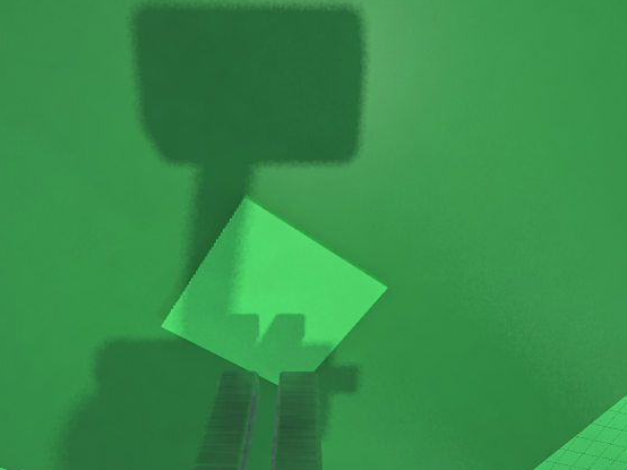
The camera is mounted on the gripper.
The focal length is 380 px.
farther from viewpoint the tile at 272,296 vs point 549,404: Point 549,404.
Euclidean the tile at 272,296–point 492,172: 10.0 cm.
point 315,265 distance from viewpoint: 15.4 cm.
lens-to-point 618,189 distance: 15.3 cm.
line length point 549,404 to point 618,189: 11.4 cm.
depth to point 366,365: 17.9 cm.
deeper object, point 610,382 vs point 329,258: Point 610,382.
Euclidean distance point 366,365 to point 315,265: 6.1 cm.
